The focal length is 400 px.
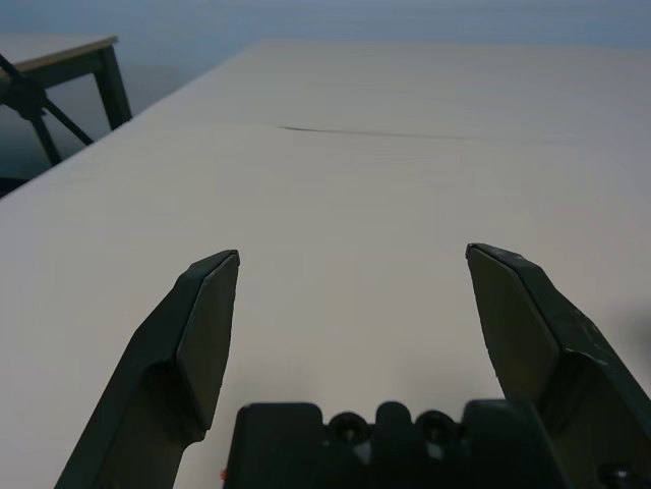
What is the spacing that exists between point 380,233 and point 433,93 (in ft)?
1.27

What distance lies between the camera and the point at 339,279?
0.24 meters

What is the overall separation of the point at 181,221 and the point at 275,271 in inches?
3.65

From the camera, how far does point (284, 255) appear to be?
10.23 inches

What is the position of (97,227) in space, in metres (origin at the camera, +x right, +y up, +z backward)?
(-0.161, 0.013, -0.283)

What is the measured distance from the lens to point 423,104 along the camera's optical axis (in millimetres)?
538

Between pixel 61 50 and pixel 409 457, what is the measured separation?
1.19 metres

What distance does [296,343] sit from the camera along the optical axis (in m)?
0.20

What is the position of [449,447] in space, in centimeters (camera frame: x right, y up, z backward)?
(1.9, -3.1, -6.2)

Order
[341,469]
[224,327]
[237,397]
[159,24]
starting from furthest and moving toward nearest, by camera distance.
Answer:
1. [159,24]
2. [237,397]
3. [224,327]
4. [341,469]

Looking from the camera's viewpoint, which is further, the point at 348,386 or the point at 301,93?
the point at 301,93

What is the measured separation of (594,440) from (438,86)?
621 mm

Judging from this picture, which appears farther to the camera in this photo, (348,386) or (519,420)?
(348,386)

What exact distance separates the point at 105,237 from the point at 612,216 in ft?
1.21

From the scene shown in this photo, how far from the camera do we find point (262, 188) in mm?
337

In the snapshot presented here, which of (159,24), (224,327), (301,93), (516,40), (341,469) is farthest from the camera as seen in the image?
(159,24)

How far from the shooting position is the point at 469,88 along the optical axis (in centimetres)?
60.5

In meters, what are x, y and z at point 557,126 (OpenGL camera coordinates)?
(0.271, 0.139, -0.468)

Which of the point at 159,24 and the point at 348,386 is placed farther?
the point at 159,24

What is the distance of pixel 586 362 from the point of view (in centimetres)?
7.5

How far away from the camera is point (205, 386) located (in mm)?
89

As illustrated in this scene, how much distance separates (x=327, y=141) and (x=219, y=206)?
0.17 meters

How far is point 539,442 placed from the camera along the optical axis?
6.1cm
